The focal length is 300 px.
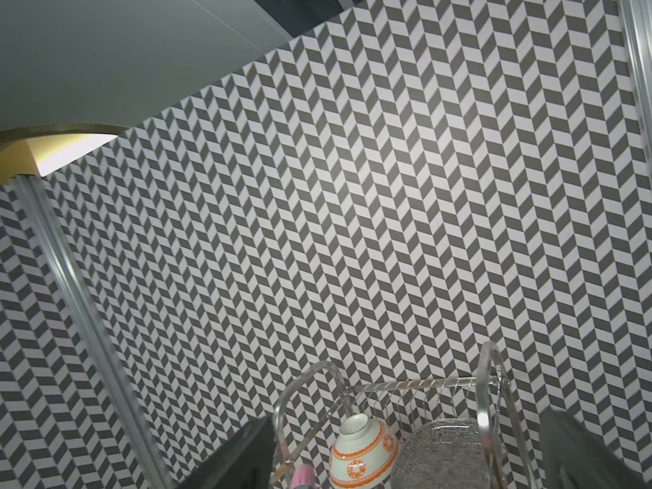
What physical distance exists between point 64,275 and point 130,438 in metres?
0.389

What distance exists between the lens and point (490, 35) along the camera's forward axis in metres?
0.393

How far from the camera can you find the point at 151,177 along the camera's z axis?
0.675m

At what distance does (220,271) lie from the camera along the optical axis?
2.136 ft

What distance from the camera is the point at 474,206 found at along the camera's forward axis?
448mm

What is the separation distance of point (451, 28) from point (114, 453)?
1.075 m

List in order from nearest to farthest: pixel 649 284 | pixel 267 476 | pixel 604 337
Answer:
pixel 267 476 < pixel 649 284 < pixel 604 337

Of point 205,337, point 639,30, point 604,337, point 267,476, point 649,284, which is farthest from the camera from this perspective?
point 205,337

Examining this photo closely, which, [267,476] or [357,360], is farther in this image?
[357,360]

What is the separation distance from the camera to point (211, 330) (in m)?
0.685

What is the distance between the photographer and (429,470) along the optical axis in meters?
0.369

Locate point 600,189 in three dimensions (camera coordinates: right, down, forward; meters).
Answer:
(0.397, -0.075, 0.373)

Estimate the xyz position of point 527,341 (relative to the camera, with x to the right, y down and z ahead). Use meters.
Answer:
(0.346, 0.156, 0.459)

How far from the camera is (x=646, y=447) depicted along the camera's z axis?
0.410 meters

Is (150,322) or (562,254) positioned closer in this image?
(562,254)

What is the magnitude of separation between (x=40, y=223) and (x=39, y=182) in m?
0.083

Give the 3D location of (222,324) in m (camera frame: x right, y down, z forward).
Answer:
(-0.208, 0.157, 0.672)

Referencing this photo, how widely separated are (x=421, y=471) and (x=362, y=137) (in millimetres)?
465

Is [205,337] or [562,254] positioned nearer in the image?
[562,254]

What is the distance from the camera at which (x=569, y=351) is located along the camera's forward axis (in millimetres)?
438

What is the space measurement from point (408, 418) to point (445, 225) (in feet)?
1.166

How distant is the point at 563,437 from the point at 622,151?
47.5cm

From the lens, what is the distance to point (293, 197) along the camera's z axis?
56.4 cm
